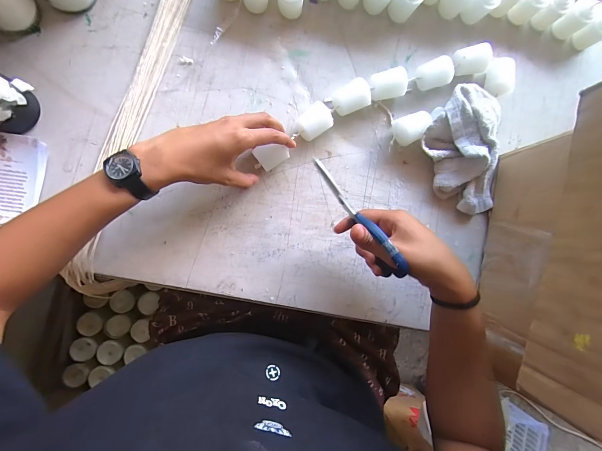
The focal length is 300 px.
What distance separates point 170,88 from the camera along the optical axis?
40.4 cm

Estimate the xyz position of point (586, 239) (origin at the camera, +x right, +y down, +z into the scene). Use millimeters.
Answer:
(245, 12, 256)

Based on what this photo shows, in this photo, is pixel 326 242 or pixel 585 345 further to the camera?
pixel 326 242

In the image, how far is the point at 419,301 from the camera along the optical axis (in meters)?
0.440

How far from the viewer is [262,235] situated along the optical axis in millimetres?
412

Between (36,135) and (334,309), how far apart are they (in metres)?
0.446

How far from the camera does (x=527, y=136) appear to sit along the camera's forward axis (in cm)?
47.8

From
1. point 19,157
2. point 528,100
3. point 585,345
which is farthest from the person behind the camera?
point 528,100

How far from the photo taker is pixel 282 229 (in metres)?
0.416

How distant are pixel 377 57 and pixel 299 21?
0.125m

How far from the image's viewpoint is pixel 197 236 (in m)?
0.401

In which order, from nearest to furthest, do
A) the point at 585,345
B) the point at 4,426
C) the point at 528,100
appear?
1. the point at 4,426
2. the point at 585,345
3. the point at 528,100

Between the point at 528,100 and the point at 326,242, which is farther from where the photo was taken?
the point at 528,100

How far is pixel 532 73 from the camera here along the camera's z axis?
486 millimetres

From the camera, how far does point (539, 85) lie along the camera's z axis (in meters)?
0.482

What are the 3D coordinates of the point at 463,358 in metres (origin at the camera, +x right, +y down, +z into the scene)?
(0.179, 0.147, 0.329)

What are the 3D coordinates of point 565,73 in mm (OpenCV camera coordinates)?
(431, -247, 486)

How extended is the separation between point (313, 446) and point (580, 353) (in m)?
0.229

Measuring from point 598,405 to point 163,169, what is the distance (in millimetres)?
417

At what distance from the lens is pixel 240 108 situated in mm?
420

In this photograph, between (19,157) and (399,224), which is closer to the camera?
(399,224)

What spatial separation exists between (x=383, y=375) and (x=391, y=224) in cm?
31.3

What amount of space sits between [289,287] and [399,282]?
0.533ft
